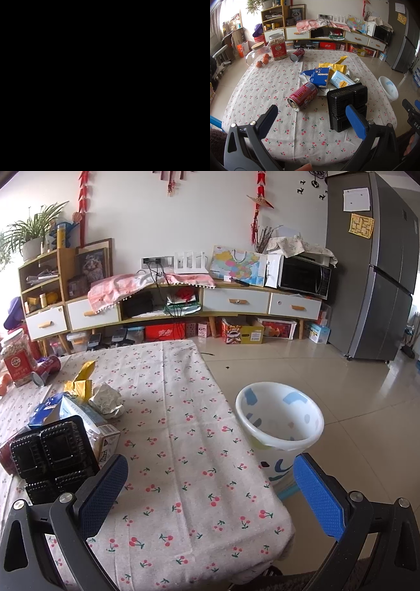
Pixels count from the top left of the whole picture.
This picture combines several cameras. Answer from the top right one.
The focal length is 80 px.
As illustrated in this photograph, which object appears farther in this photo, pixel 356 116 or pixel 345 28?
pixel 345 28

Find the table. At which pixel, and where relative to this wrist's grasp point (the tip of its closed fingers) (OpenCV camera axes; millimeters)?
(253,84), offset (-272, -27, 177)

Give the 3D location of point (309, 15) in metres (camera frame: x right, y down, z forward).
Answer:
(-0.029, -1.168, 1.043)

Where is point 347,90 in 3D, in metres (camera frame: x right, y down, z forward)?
(0.085, 0.018, 0.175)

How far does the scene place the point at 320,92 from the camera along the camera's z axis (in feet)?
0.88

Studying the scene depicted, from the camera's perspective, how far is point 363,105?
178mm

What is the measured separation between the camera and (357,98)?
16.6cm

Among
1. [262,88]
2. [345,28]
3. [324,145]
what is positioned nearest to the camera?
[324,145]

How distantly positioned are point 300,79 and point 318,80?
8.8 cm

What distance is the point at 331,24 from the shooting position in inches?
37.78

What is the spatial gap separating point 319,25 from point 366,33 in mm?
919

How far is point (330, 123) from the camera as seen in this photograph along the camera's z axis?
0.21 metres

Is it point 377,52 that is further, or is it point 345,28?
point 377,52

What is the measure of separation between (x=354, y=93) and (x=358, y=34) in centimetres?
132.9

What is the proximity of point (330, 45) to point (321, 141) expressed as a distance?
1.36m

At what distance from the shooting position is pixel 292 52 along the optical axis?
0.50 meters

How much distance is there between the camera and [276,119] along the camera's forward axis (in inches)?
8.28

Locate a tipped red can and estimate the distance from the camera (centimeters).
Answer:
(303, 98), 21.3 centimeters

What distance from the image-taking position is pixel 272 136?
170 mm

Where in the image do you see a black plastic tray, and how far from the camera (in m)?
(346, 102), 0.161 m
